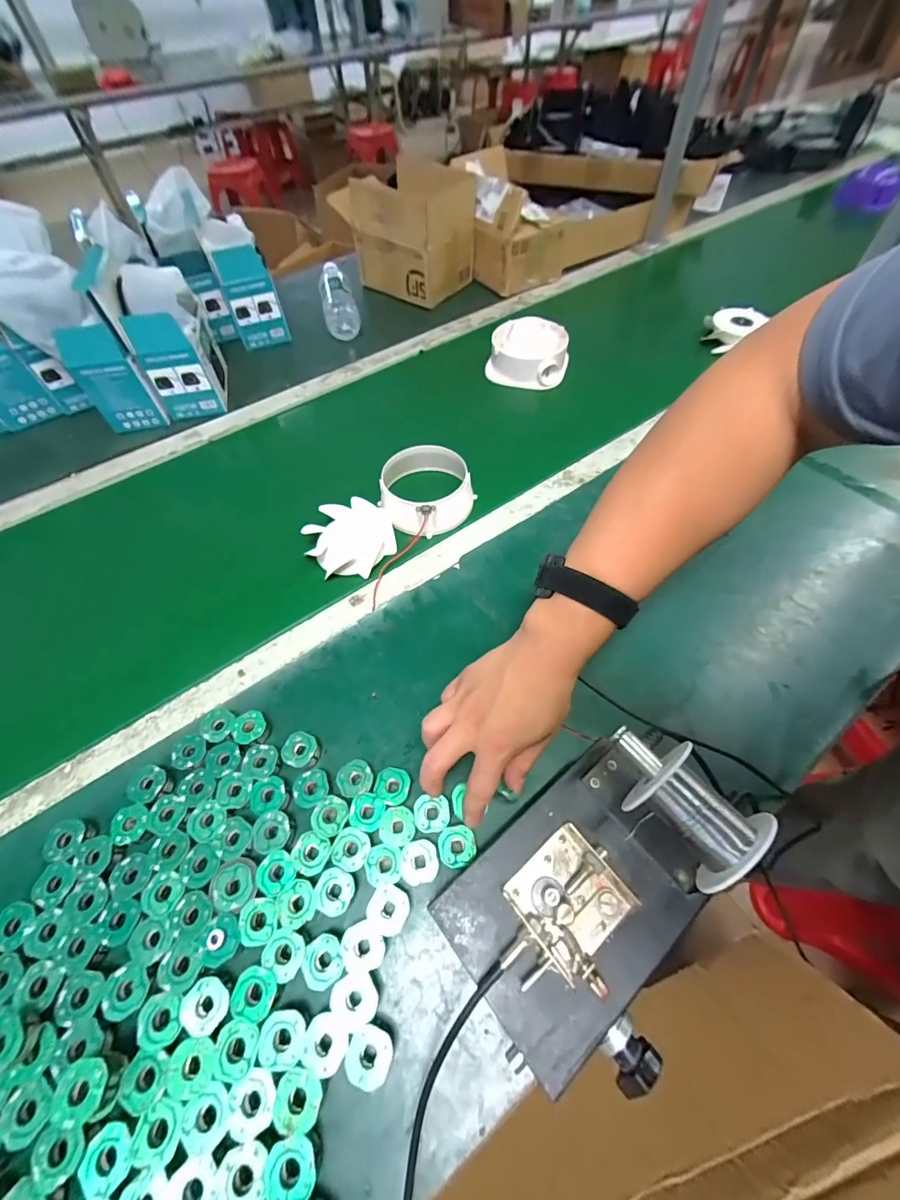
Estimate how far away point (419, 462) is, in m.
0.561
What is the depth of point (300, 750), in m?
0.402
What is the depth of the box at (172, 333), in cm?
68.0
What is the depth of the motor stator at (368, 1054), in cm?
30.5
